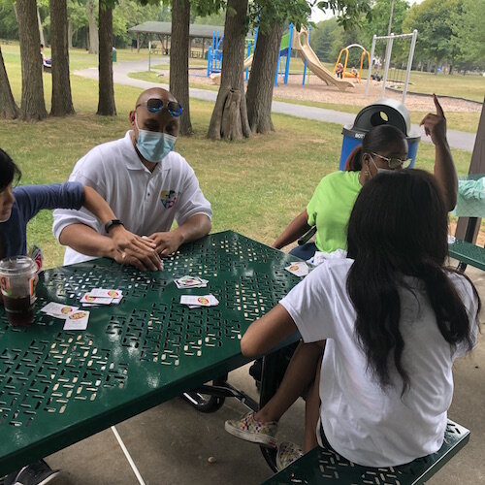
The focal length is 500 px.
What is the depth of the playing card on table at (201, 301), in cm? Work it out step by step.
Edges: (179, 301), (218, 300)
Real size ≈ 13.9 cm
Apparent size = √((218 - 179)² + (301 - 300)²) = 39 px
Depth = focal length · real size / apparent size = 500 · 13.9 / 39 = 178.2 cm
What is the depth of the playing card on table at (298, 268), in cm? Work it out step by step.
Edges: (284, 268), (309, 267)
Real size ≈ 10.6 cm
Apparent size = √((309 - 284)² + (268 - 267)²) = 25 px
Depth = focal length · real size / apparent size = 500 · 10.6 / 25 = 212.0 cm
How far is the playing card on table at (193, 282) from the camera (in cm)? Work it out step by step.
Edges: (174, 282), (208, 281)
Real size ≈ 13.2 cm
Apparent size = √((208 - 174)² + (282 - 281)²) = 34 px
Depth = focal length · real size / apparent size = 500 · 13.2 / 34 = 194.1 cm
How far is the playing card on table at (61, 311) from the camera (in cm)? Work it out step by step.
Edges: (40, 311), (78, 307)
Real size ≈ 12.4 cm
Apparent size = √((78 - 40)² + (311 - 307)²) = 38 px
Depth = focal length · real size / apparent size = 500 · 12.4 / 38 = 163.2 cm
